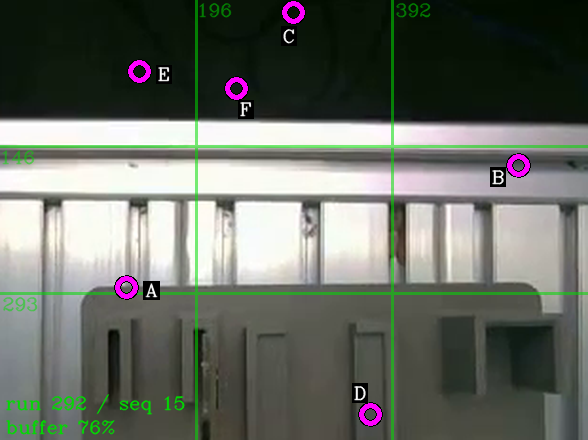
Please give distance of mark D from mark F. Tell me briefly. The distance is about 94.3 cm.
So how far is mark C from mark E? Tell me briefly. It comes to 26.2 cm.
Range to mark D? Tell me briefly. 33.0 cm.
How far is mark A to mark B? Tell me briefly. Approximately 19.1 cm.
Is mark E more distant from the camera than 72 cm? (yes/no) Yes
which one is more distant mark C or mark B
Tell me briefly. That would be mark C.
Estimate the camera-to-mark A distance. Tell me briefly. Around 32.9 cm.
